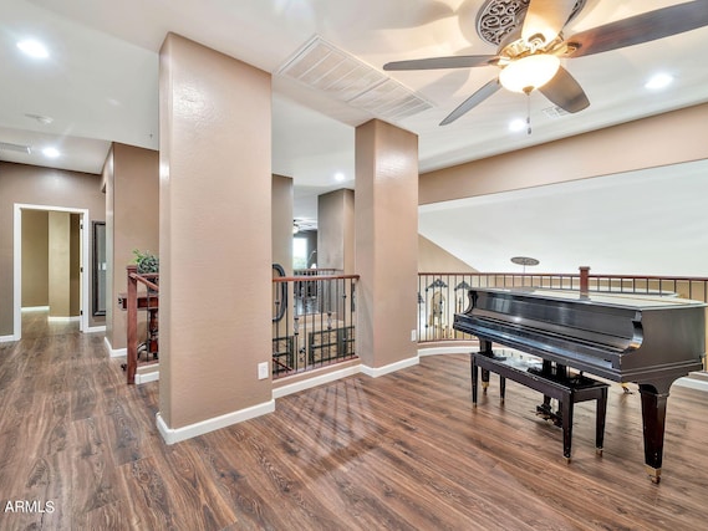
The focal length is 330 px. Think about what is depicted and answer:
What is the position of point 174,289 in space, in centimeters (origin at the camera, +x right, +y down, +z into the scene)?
(-124, 16, 232)

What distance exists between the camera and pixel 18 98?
325 cm

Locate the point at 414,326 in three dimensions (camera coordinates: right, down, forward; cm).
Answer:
(76, 76, 408)

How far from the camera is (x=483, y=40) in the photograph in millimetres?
2303

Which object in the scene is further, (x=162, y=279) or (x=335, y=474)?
(x=162, y=279)

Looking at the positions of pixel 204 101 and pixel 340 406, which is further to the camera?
pixel 340 406

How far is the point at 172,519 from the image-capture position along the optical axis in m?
1.64

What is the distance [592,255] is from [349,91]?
4892 millimetres

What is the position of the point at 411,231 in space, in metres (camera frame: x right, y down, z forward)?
(0.71, -0.42, 4.04)

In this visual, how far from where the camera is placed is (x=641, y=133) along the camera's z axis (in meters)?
3.53

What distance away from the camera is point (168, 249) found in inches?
91.9

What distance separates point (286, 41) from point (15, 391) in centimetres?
403

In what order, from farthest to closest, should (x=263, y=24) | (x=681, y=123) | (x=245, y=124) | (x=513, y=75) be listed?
(x=681, y=123), (x=245, y=124), (x=263, y=24), (x=513, y=75)

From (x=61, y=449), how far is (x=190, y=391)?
86 centimetres

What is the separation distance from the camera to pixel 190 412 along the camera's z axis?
7.86 feet

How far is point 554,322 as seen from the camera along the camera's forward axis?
2276mm

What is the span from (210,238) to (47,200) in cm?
515

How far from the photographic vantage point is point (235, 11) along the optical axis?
2102 millimetres

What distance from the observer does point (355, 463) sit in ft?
6.77

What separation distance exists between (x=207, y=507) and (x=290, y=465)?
50 cm

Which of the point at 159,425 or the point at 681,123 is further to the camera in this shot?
the point at 681,123

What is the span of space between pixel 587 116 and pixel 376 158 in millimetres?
2352

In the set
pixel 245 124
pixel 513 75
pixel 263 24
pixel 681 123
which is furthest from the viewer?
pixel 681 123
